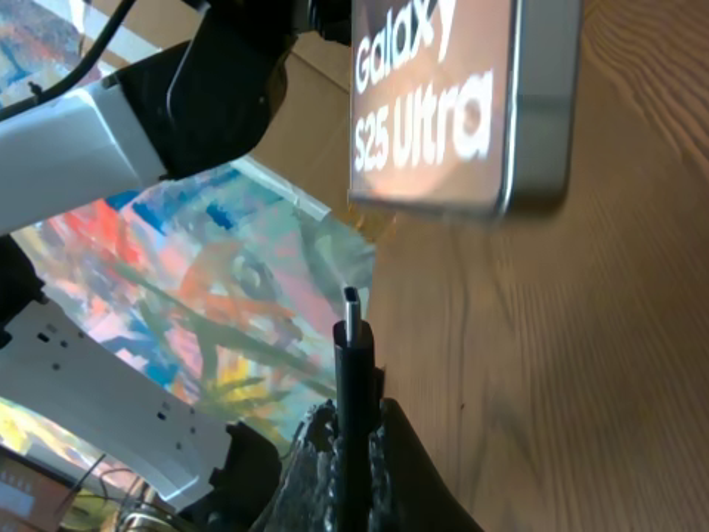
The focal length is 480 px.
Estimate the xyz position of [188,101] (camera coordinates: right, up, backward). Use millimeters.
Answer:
(-72, 71, -205)

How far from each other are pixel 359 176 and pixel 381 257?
2.418 feet

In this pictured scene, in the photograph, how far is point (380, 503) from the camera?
0.07m

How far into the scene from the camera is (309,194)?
902 millimetres

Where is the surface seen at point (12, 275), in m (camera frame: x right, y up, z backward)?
(-0.238, -0.007, -0.325)

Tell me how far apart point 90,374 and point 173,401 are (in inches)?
2.73

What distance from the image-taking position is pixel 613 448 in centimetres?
29.2

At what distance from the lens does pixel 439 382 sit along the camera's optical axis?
493 millimetres

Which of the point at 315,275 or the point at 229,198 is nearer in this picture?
the point at 229,198

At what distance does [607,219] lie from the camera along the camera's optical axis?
0.41m

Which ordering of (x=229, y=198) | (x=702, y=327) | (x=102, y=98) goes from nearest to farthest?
1. (x=102, y=98)
2. (x=702, y=327)
3. (x=229, y=198)

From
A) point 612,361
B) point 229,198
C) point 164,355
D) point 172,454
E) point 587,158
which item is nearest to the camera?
point 612,361

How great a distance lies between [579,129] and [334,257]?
0.59 m

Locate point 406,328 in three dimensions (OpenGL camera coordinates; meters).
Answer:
(0.067, -0.081, -0.623)

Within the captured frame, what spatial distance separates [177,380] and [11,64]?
872mm

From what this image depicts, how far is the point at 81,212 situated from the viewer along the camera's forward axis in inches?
40.31

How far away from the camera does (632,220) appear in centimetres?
37.9

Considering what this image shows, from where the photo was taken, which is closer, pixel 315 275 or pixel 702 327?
pixel 702 327

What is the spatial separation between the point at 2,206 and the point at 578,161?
48.2 centimetres

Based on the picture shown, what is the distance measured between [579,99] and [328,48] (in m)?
0.38

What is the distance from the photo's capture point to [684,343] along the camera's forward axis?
289 mm

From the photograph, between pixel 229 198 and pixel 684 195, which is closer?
pixel 684 195

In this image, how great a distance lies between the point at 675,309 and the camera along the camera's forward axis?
30.6cm
